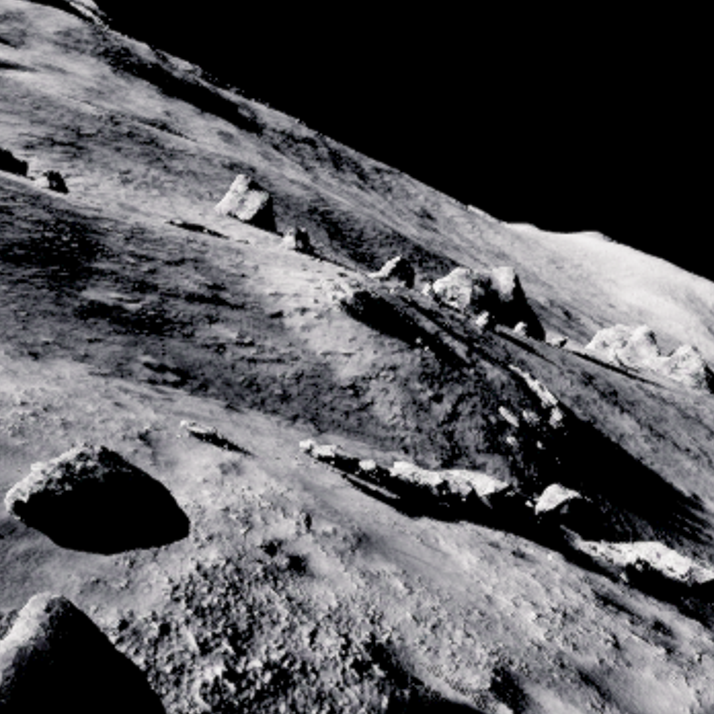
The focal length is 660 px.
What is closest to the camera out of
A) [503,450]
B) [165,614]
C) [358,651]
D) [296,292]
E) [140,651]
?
[140,651]

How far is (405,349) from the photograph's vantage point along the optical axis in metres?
29.0

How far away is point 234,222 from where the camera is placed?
63790mm

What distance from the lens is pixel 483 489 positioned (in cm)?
901

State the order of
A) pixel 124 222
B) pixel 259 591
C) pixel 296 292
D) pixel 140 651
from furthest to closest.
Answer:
pixel 296 292 > pixel 124 222 > pixel 259 591 > pixel 140 651

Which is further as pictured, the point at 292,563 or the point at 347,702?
the point at 292,563

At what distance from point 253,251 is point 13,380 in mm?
30289

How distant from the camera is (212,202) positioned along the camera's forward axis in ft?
240

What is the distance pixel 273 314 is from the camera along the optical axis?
2539 cm

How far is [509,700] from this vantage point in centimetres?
536

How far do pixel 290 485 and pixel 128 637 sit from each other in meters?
4.26

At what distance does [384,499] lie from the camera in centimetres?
1068

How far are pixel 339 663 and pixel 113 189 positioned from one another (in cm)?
5838

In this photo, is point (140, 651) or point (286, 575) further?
point (286, 575)

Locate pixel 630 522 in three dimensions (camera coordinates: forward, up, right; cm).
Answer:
(2690, -637, 1093)

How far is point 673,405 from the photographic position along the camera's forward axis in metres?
67.7

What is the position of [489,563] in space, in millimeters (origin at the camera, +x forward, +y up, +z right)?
(8846, -2569, 1717)

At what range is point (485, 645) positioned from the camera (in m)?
6.12

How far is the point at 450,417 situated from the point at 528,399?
9168 mm

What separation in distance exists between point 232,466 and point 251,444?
1679 mm

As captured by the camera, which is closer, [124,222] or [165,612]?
[165,612]

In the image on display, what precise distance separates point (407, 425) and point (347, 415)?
3005 millimetres

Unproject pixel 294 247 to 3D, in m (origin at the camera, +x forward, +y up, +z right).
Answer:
(55.54, 9.60, -5.28)
